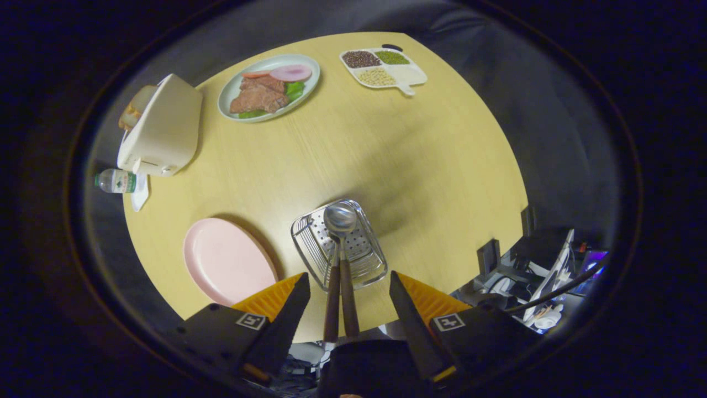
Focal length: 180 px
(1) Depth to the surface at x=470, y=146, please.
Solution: About 307 mm.
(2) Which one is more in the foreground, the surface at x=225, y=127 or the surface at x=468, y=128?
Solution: The surface at x=225, y=127.
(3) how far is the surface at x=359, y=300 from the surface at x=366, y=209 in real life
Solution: About 189 mm.
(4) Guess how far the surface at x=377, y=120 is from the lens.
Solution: About 292 mm.
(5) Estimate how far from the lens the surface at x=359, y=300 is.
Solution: About 283 mm.
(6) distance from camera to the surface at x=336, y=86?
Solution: About 281 mm.
